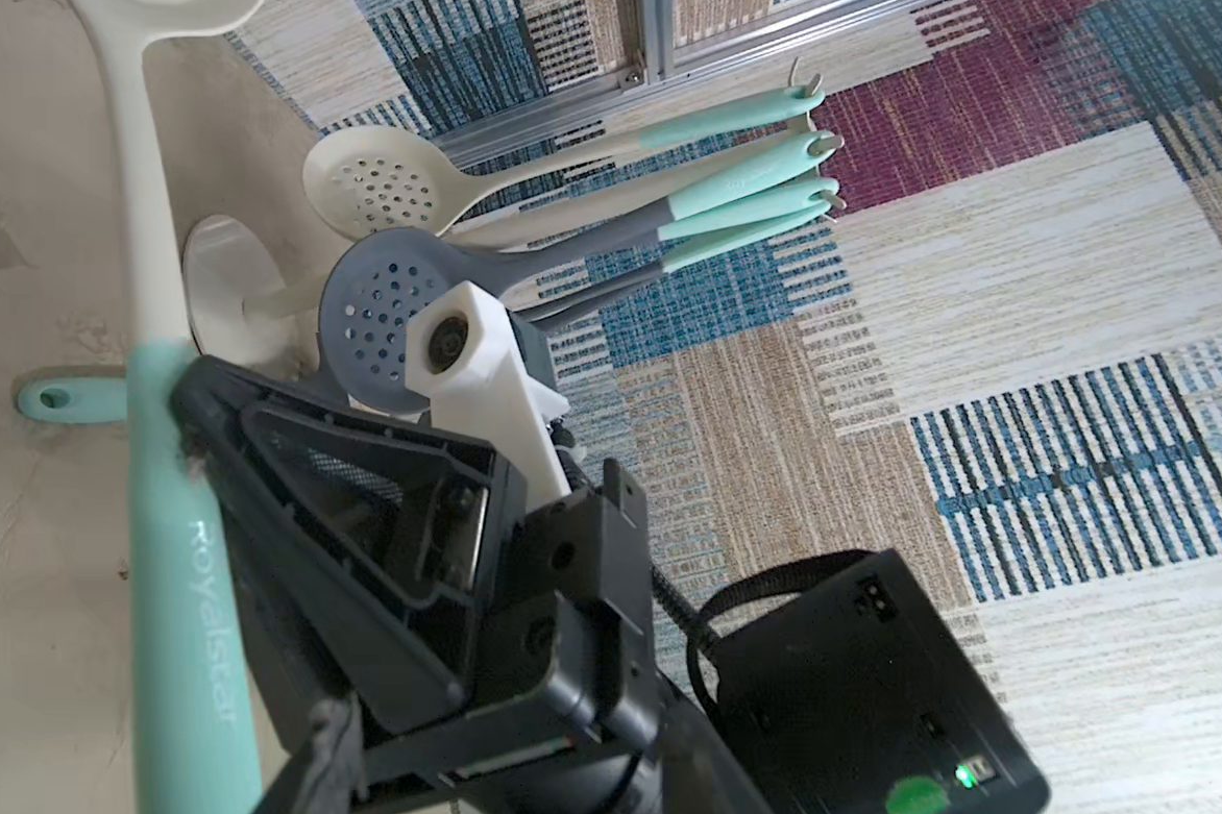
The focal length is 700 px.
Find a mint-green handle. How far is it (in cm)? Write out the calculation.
Pixel: (736, 237)
Edge pixels: (663, 262), (830, 202)
Size in pixels = sqrt((830 - 663)^2 + (262 - 202)^2) = 177 px
Physical size ≈ 10.6 cm
Depth = focal length * physical size / size in pixels = 700 * 10.6 / 177 = 41.9 cm
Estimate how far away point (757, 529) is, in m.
0.668
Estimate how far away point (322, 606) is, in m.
0.140
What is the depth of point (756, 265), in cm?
73.2
